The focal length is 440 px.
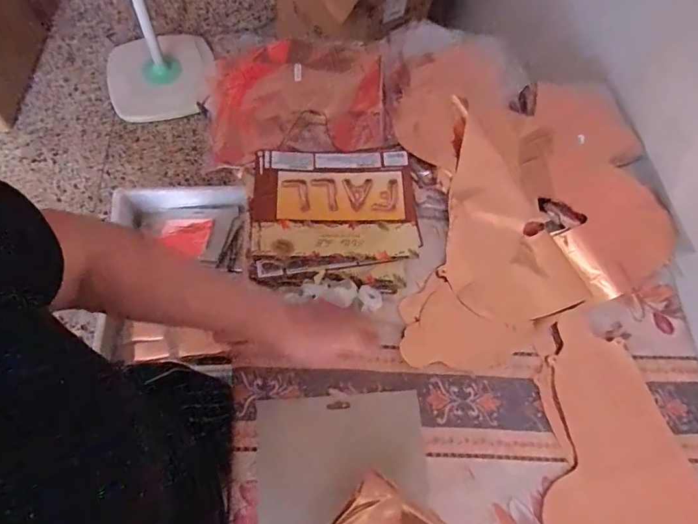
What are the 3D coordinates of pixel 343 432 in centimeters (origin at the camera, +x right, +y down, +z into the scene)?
(-0.7, 19.9, 51.9)

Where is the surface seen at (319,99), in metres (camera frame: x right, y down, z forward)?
(-0.046, -0.254, 0.688)

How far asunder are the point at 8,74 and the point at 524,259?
4.975 ft

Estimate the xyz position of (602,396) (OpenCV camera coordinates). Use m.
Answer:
(0.308, 0.164, 0.553)

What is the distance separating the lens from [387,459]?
1.675 ft

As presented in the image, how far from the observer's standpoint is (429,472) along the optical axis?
0.507 m

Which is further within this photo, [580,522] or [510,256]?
[510,256]

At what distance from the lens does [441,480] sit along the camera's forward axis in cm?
50.6

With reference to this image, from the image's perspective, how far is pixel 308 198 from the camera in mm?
583

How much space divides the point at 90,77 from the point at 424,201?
1.316 m

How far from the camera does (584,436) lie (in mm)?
534

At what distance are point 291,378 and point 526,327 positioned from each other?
1.011 feet

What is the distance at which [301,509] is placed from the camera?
0.488 metres

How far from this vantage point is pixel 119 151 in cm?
135.6

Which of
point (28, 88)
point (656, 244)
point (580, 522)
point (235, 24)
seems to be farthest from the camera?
point (235, 24)

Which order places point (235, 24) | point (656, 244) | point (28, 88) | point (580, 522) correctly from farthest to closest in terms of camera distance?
point (235, 24)
point (28, 88)
point (656, 244)
point (580, 522)

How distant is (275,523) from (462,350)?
29.7 cm

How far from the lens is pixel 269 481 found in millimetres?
492

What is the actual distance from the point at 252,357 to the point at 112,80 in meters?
1.306

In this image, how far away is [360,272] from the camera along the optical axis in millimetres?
567

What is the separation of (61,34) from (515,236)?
1529mm

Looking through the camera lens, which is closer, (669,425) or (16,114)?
(669,425)

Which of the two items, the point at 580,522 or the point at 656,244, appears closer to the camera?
the point at 580,522
